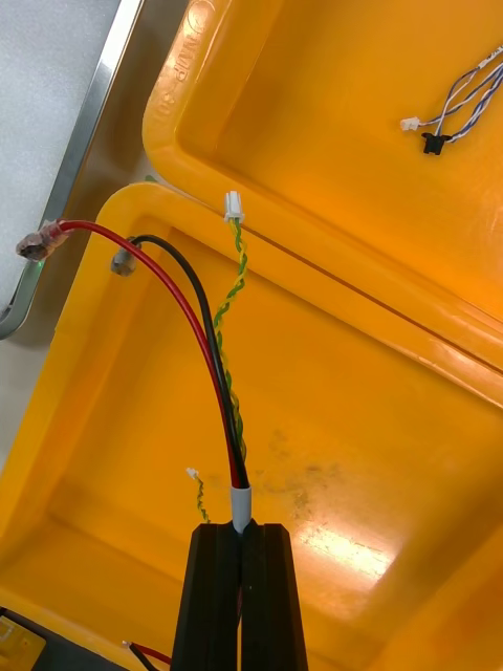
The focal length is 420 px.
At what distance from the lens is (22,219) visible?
0.260 metres

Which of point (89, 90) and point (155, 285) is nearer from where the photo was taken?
point (89, 90)

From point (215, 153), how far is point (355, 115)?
8.1 centimetres

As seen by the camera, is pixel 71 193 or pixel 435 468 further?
pixel 435 468

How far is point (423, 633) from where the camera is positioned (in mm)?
312

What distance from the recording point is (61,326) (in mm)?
216

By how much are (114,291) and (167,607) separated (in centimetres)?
26.0

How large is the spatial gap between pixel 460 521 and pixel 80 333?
0.951 ft

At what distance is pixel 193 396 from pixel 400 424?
14.3 centimetres

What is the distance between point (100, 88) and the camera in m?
0.211

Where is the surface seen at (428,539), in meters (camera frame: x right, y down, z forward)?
(0.138, 0.152, 0.304)

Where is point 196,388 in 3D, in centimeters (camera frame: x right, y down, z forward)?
(-3.2, 3.7, 28.8)

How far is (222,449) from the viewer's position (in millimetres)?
300

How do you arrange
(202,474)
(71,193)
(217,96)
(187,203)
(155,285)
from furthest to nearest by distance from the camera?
(202,474) → (155,285) → (71,193) → (217,96) → (187,203)

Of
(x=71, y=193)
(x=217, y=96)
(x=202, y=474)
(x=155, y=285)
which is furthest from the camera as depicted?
(x=202, y=474)

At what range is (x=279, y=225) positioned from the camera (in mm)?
187

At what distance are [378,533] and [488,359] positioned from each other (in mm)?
177

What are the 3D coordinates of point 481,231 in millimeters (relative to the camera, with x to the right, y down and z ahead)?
(138, -60, 236)

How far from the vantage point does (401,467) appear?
28.8 centimetres

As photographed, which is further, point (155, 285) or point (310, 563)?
point (310, 563)

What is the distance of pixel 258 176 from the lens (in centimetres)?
24.2

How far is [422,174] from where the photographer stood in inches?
9.09

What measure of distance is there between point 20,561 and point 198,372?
0.195m
